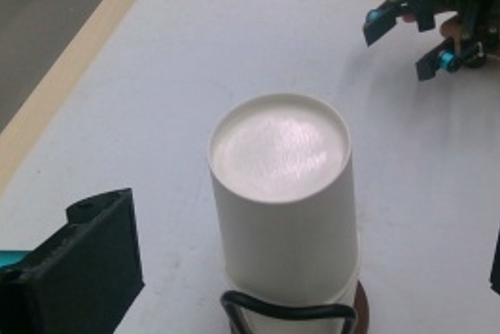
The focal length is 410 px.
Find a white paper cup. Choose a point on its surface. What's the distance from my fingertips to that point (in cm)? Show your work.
Where the fingertips would meet: at (313, 232), depth ≈ 11.4 cm
White paper cup: at (279, 145), depth ≈ 16.2 cm
Ahead = object depth − fingertip depth = 16.2 − 11.4 = 4.8 cm
Right of the fingertips ≈ -0.9 cm
Down from the fingertips ≈ -3.1 cm
Distance = √(ahead² + right² + down²) = √(4.8² + (-0.9)² + (-3.1)²) = 5.8 cm
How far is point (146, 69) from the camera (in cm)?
50.6
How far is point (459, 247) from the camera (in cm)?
34.7
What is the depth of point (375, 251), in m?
0.35
